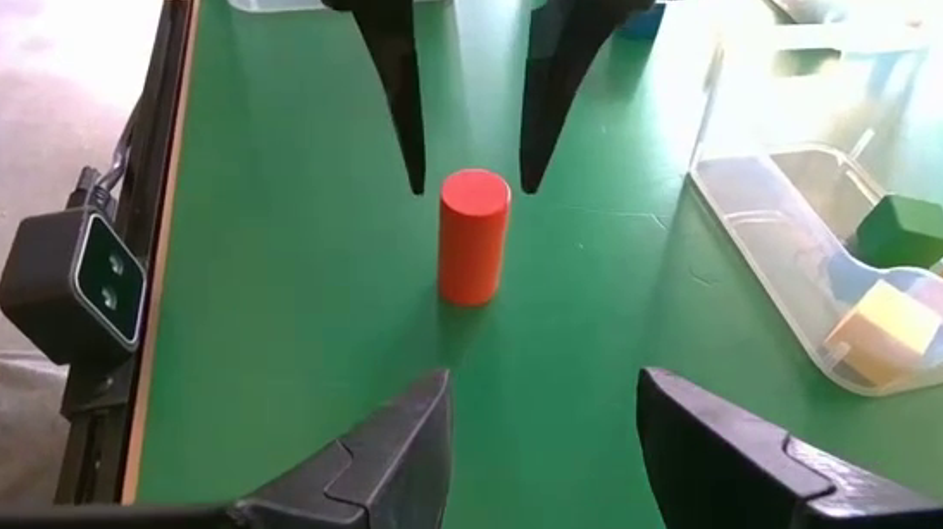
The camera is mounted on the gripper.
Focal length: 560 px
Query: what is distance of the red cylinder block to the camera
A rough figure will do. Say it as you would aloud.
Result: Twenty-three centimetres
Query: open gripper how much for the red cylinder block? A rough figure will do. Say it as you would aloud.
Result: Three centimetres
